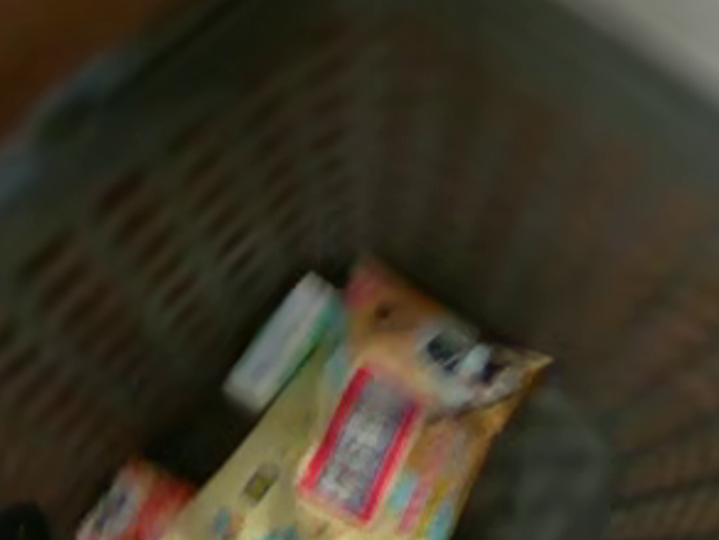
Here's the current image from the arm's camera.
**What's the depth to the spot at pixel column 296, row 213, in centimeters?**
Around 43.4cm.

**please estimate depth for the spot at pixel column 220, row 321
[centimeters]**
Around 44.6cm.

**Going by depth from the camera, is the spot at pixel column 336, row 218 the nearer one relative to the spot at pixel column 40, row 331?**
No.

